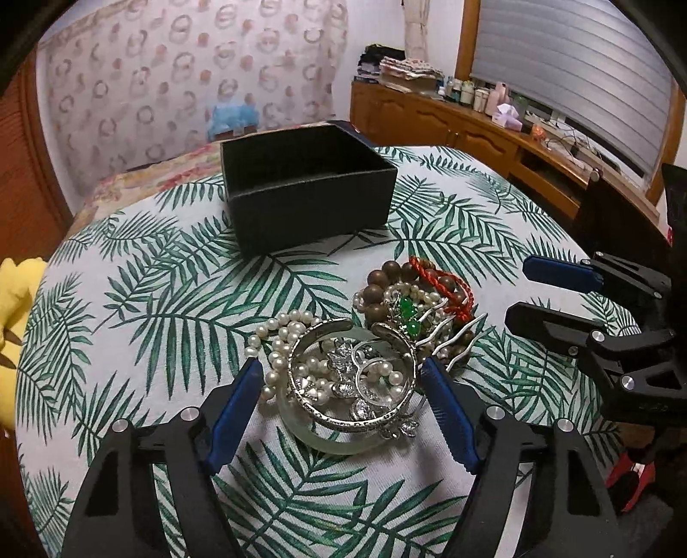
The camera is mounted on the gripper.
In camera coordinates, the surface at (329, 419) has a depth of 0.101 m.
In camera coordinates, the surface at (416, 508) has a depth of 0.097 m.
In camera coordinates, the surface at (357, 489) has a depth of 0.105 m.
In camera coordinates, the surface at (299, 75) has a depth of 1.469 m.
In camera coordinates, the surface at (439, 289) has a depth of 0.172 m.
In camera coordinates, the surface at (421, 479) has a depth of 0.108 m.
